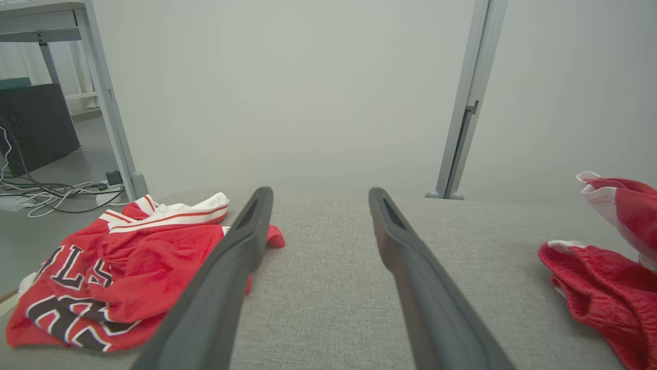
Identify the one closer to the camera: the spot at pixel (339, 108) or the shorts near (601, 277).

The shorts near (601, 277), by the look of it.

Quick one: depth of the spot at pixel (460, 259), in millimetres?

The spot at pixel (460, 259) sits about 296 millimetres away.

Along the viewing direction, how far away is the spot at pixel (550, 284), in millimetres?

Maybe 260 millimetres.

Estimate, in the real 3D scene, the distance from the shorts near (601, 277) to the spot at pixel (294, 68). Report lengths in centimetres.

Looks like 66.6 centimetres.

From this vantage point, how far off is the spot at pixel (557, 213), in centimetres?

Estimated at 41.9 centimetres.

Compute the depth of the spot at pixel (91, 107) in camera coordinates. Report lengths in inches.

Around 108.9 inches.

